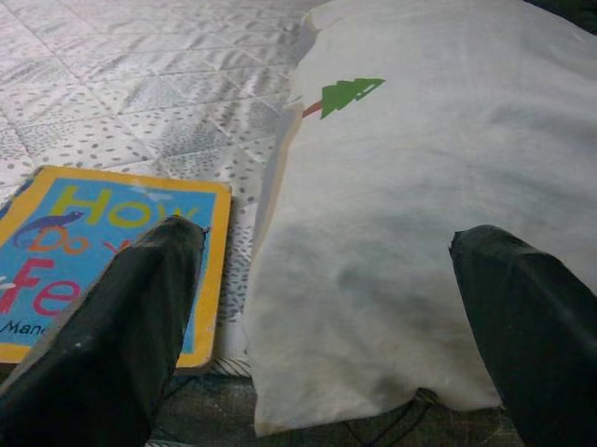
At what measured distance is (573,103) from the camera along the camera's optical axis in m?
0.20

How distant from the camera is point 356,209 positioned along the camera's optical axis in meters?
0.20

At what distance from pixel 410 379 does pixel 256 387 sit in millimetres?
84

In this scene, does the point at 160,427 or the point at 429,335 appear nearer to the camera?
the point at 429,335

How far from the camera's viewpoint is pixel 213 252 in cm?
29.0

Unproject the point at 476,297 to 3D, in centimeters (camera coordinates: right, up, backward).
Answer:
(4.1, -1.8, -9.0)

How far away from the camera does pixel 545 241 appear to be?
0.604 feet

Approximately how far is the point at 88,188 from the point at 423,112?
27.9 cm

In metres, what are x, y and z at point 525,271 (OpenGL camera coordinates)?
(0.042, -0.010, -0.071)

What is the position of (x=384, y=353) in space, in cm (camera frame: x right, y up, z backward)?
(4.5, -7.1, -20.2)

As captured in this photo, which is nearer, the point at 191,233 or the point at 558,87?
the point at 191,233

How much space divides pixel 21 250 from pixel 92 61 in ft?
1.27

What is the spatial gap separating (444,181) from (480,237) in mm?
115

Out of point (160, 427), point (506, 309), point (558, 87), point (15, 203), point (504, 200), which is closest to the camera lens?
point (506, 309)

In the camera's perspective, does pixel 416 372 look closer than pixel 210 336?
Yes

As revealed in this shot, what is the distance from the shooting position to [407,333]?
200 mm

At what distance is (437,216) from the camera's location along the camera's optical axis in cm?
19.4

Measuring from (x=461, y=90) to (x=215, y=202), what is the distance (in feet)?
0.70

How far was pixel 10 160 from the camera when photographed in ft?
1.13

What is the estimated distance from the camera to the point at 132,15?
0.75 metres

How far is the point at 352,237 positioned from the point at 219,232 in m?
0.14

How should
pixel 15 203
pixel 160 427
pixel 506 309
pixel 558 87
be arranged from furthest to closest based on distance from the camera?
1. pixel 15 203
2. pixel 160 427
3. pixel 558 87
4. pixel 506 309

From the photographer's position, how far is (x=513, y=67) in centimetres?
23.0
